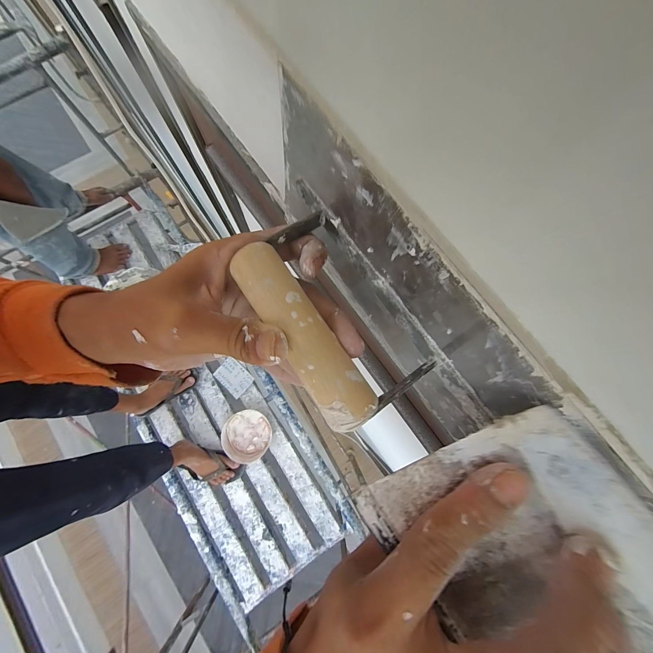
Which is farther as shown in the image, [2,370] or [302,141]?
[2,370]

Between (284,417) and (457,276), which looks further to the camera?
(284,417)

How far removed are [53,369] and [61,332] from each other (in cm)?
5.5

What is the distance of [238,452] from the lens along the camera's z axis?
1.003m

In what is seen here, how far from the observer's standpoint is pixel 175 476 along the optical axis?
40.07 inches

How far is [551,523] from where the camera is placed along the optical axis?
0.107 m

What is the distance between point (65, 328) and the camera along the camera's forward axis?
0.164m

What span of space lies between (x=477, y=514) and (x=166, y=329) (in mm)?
150

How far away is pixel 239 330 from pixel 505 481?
12.9 cm

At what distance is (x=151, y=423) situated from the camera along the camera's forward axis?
1.050 meters

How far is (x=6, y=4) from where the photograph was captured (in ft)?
3.868

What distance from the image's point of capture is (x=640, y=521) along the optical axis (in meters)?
0.094

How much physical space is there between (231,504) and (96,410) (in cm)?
54.1

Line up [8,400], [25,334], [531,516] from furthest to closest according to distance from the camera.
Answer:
[8,400]
[25,334]
[531,516]

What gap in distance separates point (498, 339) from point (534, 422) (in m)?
0.033

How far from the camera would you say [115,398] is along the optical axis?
0.879 m

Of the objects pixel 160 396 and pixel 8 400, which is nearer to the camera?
pixel 8 400

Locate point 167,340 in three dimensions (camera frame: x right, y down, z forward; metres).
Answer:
(-0.074, 0.006, 0.131)

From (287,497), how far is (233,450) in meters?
0.257

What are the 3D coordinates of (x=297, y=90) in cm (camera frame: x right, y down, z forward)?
(-1.3, -10.2, 12.3)

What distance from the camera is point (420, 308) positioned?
0.139 meters

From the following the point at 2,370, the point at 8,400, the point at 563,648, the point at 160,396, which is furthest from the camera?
the point at 160,396

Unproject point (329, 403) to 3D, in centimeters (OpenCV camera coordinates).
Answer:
(0.1, 3.6, 13.1)
